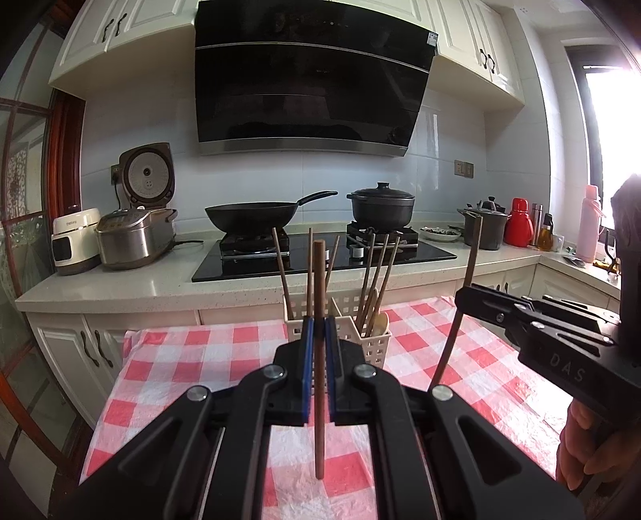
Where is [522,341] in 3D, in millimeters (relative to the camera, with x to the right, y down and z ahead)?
(100, 38, 87)

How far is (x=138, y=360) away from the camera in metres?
0.378

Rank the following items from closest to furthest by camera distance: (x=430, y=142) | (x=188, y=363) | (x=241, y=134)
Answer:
(x=188, y=363) → (x=241, y=134) → (x=430, y=142)

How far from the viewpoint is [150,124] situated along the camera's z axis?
784 millimetres

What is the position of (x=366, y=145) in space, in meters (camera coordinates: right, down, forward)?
(0.201, -0.506, 0.966)

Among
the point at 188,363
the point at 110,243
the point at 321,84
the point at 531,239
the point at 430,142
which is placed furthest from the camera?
the point at 430,142

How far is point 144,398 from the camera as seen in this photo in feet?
0.961

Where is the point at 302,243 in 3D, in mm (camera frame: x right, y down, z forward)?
(-61, -71, 882)

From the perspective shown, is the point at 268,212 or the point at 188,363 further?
the point at 268,212

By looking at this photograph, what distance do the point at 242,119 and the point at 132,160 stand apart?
483 mm

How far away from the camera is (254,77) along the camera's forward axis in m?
0.662

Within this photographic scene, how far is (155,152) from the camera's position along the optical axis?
2.413 ft

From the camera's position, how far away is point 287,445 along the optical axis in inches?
10.19

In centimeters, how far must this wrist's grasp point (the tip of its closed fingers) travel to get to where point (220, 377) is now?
34.2

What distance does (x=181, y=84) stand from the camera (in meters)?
0.759

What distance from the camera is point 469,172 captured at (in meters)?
1.251

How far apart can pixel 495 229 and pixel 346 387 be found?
40.39 inches

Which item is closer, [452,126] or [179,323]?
[179,323]

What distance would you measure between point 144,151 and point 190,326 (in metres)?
0.727

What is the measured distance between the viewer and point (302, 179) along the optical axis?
41.34 inches

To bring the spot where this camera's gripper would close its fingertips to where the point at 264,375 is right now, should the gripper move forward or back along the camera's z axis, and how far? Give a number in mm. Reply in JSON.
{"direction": "back", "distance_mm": 59}

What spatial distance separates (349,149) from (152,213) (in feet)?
2.654

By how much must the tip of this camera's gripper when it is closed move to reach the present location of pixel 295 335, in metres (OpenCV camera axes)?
(-0.031, 0.059, 0.177)

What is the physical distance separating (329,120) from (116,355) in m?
1.091

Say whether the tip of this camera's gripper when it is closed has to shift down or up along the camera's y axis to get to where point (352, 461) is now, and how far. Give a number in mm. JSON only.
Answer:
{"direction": "down", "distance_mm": 212}

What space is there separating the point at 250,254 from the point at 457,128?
1363 mm
